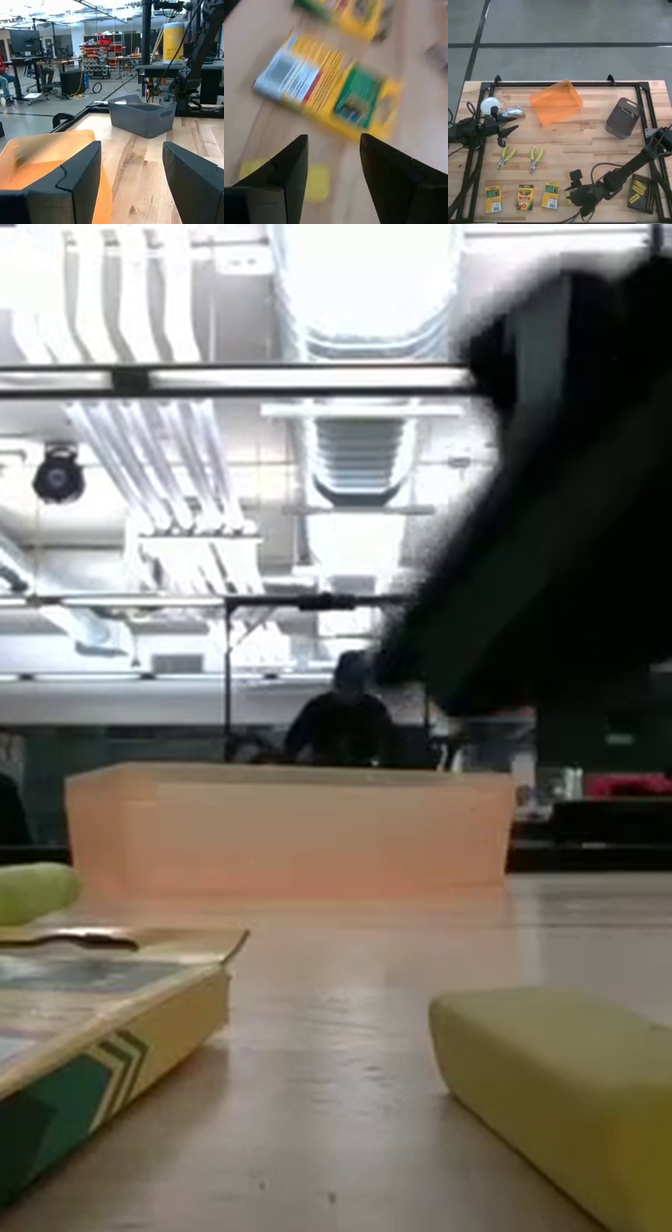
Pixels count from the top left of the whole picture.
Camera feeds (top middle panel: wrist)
The gap from the gripper tips to the small yellow block @ x=316, y=182 is around 4 cm.
